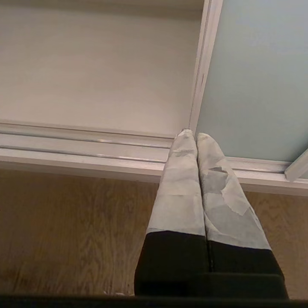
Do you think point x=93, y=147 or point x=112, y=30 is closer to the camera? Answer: Point x=93, y=147.
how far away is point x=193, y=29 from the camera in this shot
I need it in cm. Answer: 83.0 cm.
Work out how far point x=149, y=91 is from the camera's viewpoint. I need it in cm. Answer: 75.3 cm.
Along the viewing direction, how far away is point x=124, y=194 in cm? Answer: 69.8 cm.
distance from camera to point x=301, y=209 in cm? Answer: 75.2 cm.
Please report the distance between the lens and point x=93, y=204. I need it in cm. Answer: 69.2 cm.
